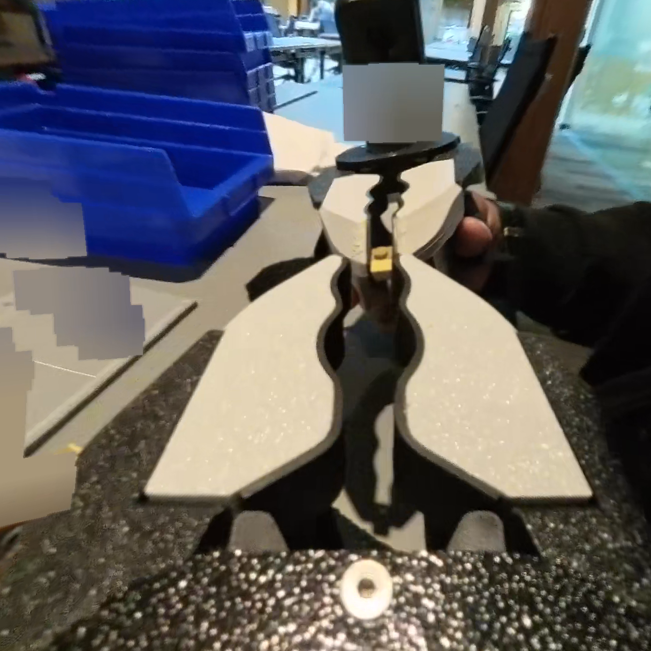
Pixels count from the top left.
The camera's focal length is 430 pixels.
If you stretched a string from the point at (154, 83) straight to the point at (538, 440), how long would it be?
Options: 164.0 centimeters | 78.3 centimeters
78.3 centimeters
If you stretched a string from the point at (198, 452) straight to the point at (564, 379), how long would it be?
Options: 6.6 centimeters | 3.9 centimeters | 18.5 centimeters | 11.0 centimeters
6.6 centimeters
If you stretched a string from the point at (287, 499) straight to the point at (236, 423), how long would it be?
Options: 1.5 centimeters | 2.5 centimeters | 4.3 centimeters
1.5 centimeters
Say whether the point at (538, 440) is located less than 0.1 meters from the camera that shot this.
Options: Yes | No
Yes
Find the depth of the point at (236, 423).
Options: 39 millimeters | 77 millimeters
77 millimeters
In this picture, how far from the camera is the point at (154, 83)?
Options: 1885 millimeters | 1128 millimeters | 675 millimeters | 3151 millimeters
675 millimeters
